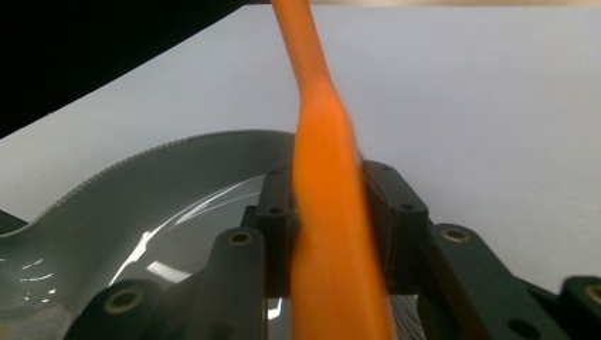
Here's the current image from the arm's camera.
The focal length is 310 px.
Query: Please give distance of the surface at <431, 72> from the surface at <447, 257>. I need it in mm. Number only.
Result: 227
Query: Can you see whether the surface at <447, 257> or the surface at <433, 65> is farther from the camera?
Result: surface at <433, 65>
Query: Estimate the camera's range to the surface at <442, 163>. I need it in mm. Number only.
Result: 178
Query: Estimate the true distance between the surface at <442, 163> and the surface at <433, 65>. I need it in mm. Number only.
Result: 121
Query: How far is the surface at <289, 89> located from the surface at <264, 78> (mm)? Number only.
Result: 41
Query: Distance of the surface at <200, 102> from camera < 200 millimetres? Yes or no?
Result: no
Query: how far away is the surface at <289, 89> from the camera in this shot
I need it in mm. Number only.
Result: 275
